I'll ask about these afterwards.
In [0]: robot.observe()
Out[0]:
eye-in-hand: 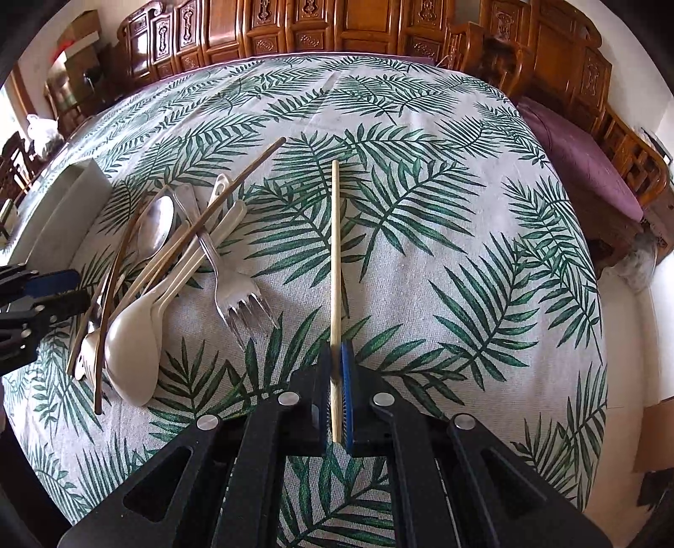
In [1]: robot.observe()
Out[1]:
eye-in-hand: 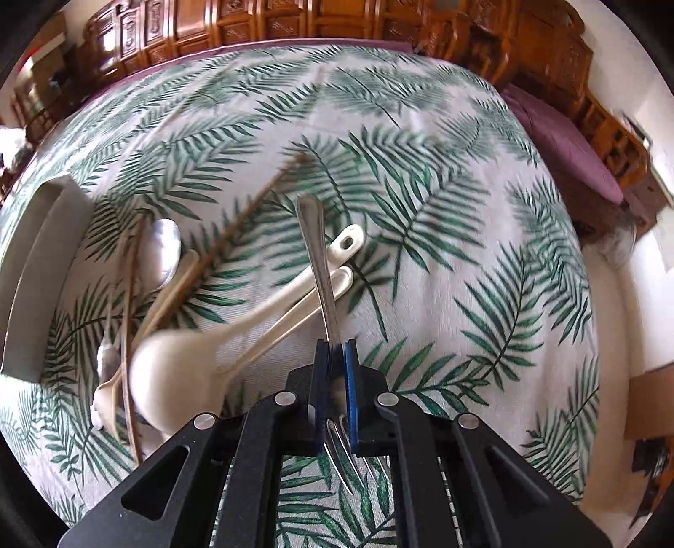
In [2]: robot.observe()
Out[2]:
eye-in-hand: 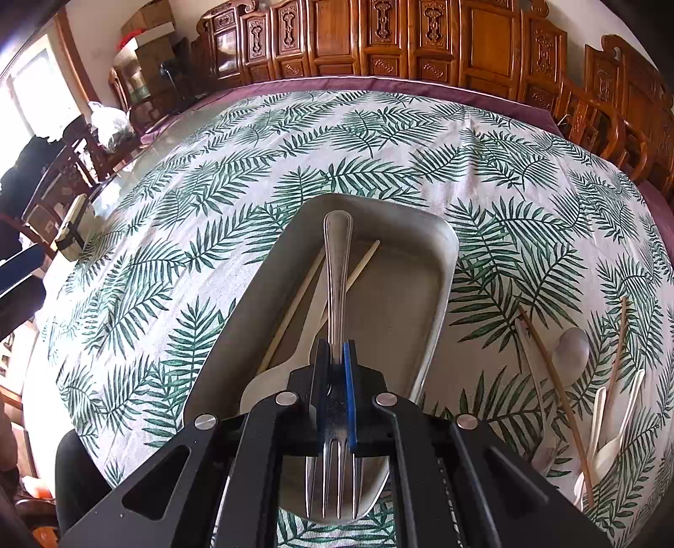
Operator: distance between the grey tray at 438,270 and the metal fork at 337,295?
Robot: Measured point to point, the grey tray at 438,270 and the metal fork at 337,295 are 109 millimetres apart.
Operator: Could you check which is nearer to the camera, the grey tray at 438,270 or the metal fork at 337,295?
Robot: Looking at the grey tray at 438,270 and the metal fork at 337,295, what sits nearer the lens is the metal fork.
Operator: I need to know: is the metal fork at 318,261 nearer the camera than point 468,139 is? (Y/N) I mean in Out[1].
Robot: Y
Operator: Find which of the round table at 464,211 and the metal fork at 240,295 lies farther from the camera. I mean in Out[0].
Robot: Depth comparison of the round table at 464,211 and the metal fork at 240,295: the farther is the round table.
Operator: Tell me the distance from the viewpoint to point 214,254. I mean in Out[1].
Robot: The distance between the camera and point 214,254 comes out to 161 millimetres.
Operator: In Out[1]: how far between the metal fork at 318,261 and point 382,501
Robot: A straight line from the metal fork at 318,261 to point 382,501 would be 143 millimetres long.
